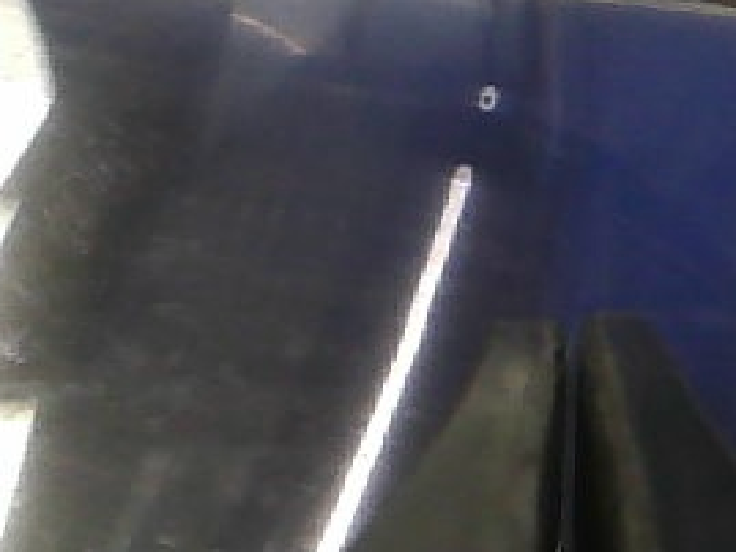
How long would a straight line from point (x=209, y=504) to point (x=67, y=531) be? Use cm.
3.7
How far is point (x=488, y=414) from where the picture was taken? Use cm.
9.9
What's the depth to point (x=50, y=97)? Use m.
0.549
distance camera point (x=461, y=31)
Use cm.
59.2
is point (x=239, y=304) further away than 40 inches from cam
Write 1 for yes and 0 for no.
0
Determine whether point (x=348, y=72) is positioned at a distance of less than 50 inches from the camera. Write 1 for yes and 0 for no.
1
